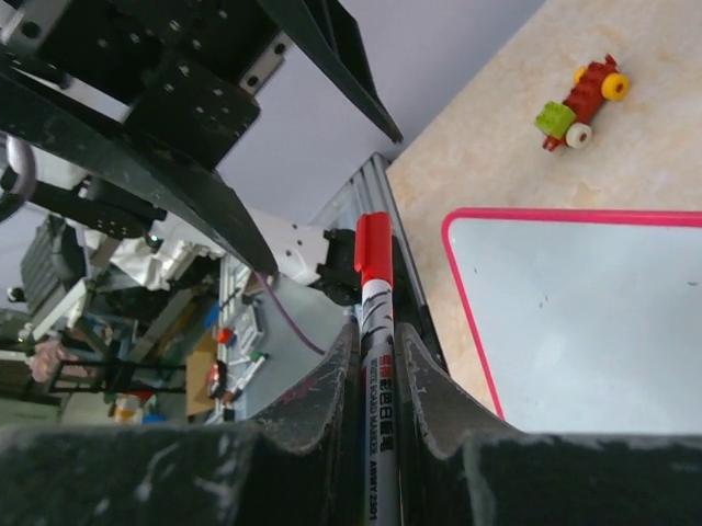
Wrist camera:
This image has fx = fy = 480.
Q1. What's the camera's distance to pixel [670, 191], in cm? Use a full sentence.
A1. Along the camera's viewing axis, pixel [670, 191] is 42.4 cm out.

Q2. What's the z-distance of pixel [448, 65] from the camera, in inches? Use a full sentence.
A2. Measured from the camera, pixel [448, 65] is 30.5 in away.

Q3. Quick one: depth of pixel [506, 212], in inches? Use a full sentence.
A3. The distance from the camera to pixel [506, 212] is 10.8 in.

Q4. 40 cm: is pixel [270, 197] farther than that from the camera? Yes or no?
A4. Yes.

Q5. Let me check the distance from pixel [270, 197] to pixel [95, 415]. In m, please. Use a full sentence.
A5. The direct distance between pixel [270, 197] and pixel [95, 415] works out to 4.124 m.

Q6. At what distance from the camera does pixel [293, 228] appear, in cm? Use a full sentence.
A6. The estimated depth of pixel [293, 228] from the camera is 58.8 cm.

